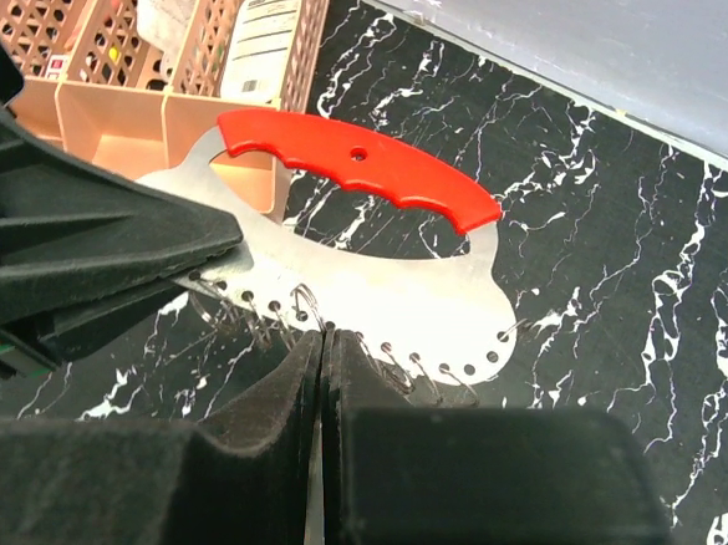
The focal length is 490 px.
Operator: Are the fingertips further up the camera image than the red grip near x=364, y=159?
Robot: no
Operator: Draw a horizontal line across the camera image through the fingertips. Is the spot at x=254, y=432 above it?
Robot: no
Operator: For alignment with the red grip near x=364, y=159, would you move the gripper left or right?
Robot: right
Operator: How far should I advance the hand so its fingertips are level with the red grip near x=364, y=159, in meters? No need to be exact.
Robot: 0.08
